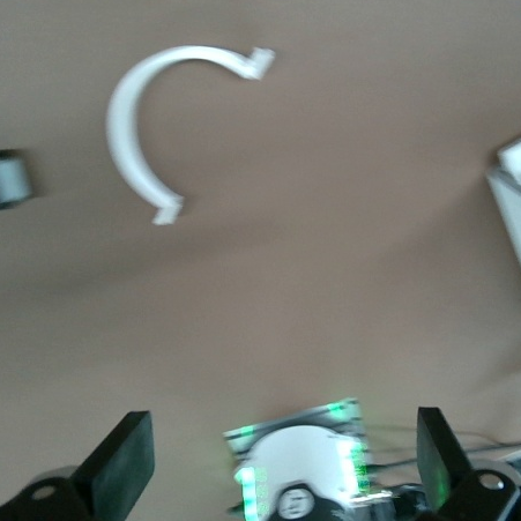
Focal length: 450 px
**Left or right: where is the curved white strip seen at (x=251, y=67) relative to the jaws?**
Left.

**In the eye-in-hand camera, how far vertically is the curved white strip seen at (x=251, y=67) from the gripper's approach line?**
Up 8 inches.

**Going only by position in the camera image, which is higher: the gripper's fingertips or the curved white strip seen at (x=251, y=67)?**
The curved white strip seen at (x=251, y=67).

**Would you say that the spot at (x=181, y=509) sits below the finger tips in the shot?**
Yes.

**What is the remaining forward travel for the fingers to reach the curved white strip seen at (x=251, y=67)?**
10 inches.

